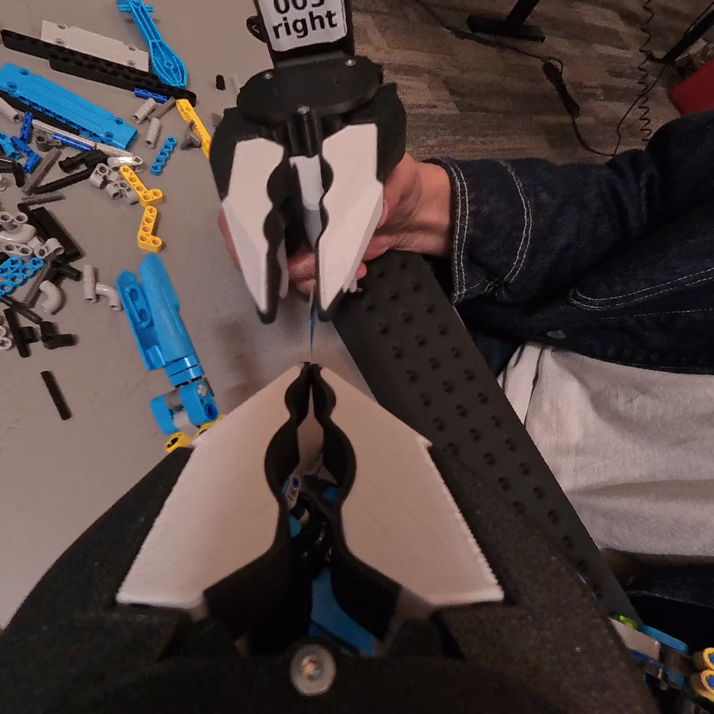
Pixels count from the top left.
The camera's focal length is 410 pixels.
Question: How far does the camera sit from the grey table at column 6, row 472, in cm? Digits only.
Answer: 19.6

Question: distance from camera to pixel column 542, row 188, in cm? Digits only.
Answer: 35.4

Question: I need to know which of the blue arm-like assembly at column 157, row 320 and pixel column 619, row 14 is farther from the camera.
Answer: pixel column 619, row 14

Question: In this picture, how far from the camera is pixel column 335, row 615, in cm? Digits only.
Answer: 16.7

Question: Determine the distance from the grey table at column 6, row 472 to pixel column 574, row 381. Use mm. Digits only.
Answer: 443

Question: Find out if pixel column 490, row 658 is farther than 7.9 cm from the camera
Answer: No

